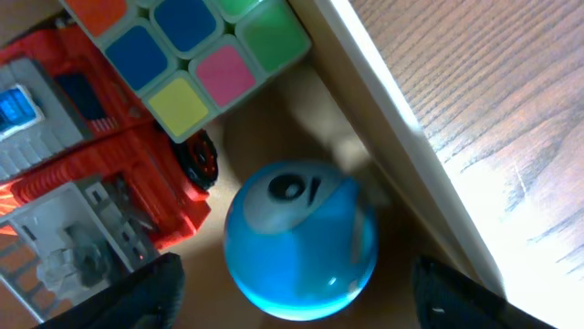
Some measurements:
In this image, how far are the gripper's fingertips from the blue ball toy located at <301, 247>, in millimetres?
Approx. 14 mm
